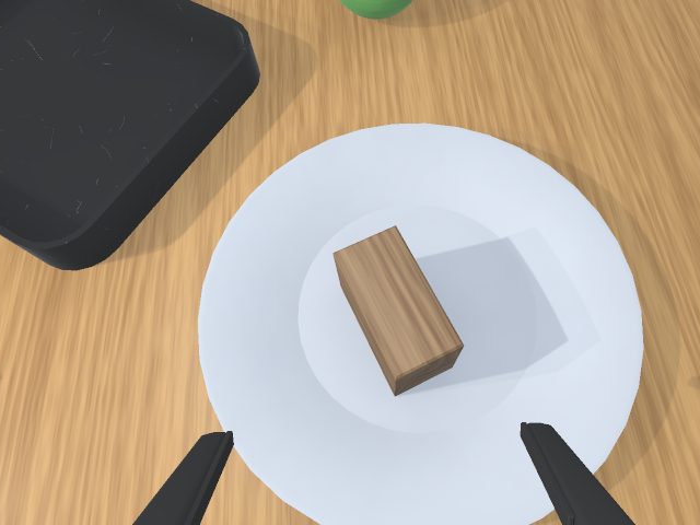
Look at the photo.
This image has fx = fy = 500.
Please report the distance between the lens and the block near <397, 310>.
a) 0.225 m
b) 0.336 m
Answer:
a
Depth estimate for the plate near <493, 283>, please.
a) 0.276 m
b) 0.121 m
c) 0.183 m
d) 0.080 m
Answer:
a
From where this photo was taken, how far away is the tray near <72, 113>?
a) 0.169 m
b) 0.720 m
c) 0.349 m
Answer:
c
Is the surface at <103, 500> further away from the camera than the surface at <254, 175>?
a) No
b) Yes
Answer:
a
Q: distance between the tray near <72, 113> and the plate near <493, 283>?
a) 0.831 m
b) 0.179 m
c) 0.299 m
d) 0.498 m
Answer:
c
